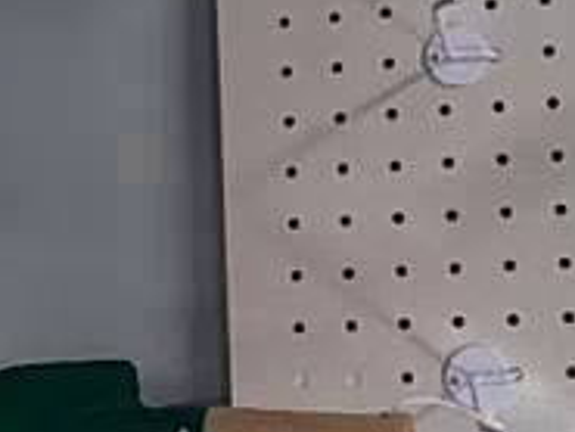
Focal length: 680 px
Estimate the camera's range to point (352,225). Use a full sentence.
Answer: Seen from the camera, point (352,225) lies at a depth of 0.376 metres.
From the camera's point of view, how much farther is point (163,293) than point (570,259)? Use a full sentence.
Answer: Point (163,293) sits deeper in the scene than point (570,259), by 0.060 metres.
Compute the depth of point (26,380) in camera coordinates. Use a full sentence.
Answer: The depth at point (26,380) is 0.302 metres.
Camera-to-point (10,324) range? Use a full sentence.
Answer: The distance between the lens and point (10,324) is 0.434 metres.
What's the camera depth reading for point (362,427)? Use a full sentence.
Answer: The depth at point (362,427) is 0.279 metres.
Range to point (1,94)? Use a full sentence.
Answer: Point (1,94) appears at a camera distance of 0.441 metres.
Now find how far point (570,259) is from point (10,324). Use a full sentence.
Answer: A straight line from point (10,324) to point (570,259) would be 0.342 metres long.
